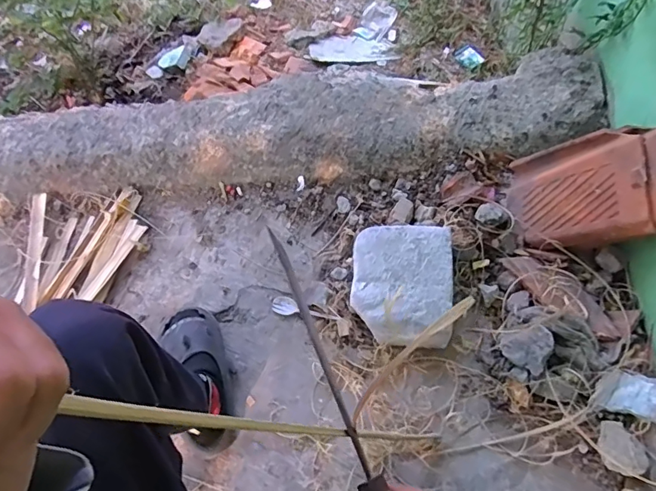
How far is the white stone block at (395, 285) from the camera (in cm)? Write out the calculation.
Endpoints: (401, 225), (401, 346)
True span ≈ 23.9 cm
Apparent span = 346 - 225 = 121 px
Focal length ≈ 470 px
Distance from the camera = focal length · true span / apparent span = 470 · 23.9 / 121 = 92.8 cm
